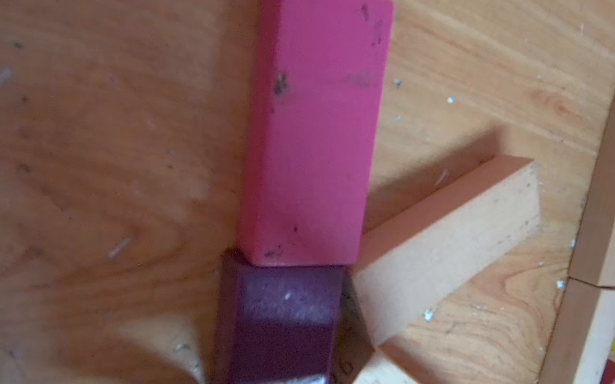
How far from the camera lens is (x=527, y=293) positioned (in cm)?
15.4

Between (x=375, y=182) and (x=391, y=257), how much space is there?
23 mm

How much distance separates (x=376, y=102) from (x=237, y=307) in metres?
0.057

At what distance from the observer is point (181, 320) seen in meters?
0.092

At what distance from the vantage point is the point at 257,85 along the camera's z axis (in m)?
0.088

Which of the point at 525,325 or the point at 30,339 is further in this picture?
the point at 525,325

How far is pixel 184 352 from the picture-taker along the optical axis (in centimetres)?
9.3

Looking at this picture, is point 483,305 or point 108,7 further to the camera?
point 483,305

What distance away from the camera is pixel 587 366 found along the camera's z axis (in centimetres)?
16.0

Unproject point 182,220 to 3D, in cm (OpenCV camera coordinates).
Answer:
(-3.0, 0.7, 8.9)

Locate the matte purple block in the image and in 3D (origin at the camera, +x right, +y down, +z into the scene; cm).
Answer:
[274,353], at (-0.8, 3.7, 8.9)

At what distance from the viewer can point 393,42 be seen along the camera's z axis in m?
0.107

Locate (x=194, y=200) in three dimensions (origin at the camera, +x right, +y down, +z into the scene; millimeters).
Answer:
(-27, 2, 89)

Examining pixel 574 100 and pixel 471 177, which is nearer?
pixel 471 177

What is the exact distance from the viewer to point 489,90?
0.125 metres

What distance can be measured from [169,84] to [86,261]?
41 mm

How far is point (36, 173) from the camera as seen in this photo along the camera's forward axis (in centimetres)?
7.5

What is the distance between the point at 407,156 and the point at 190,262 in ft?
0.230
